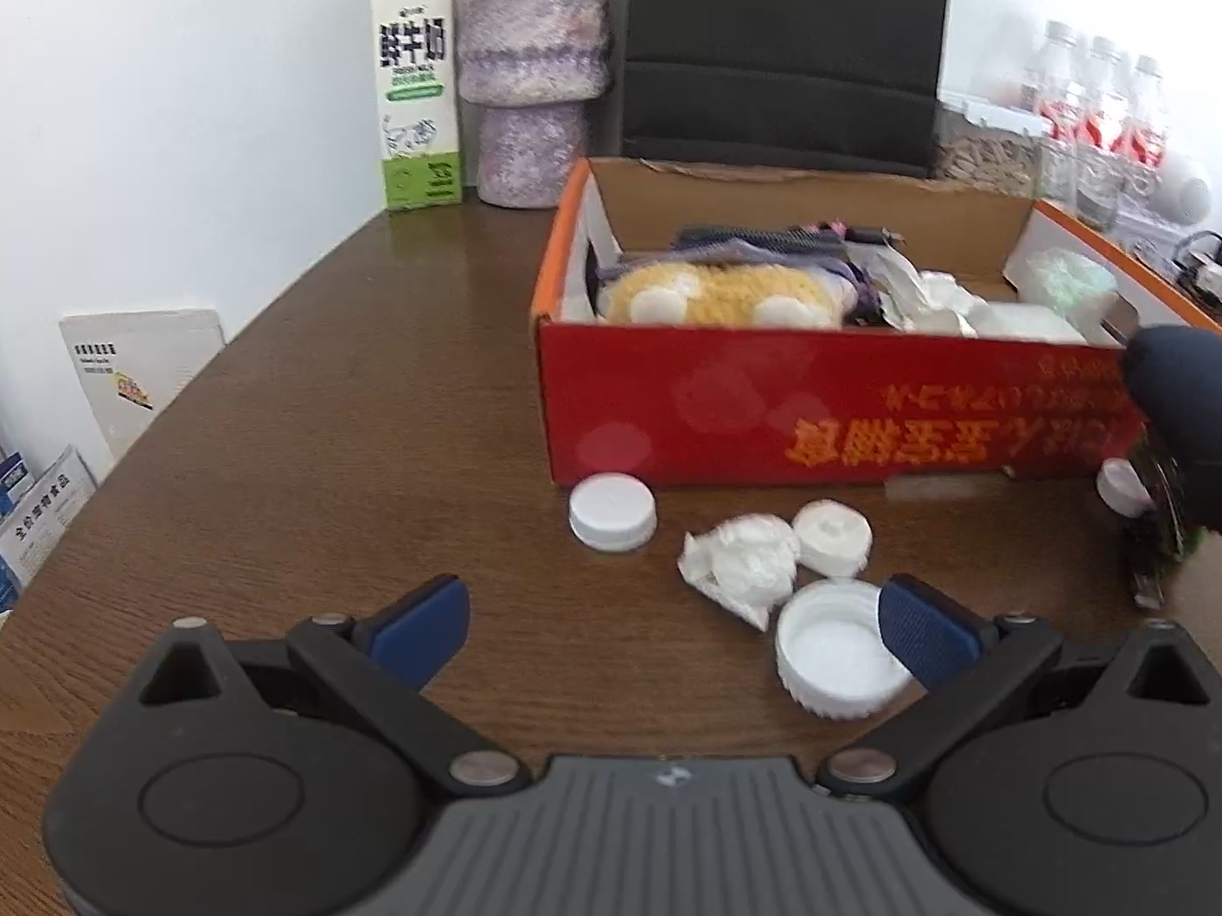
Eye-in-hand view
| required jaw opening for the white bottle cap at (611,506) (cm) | 3 |
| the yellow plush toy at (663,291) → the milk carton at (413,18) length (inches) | 16 |
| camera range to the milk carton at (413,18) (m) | 0.43 |
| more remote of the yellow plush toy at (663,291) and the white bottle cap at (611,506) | yellow plush toy |
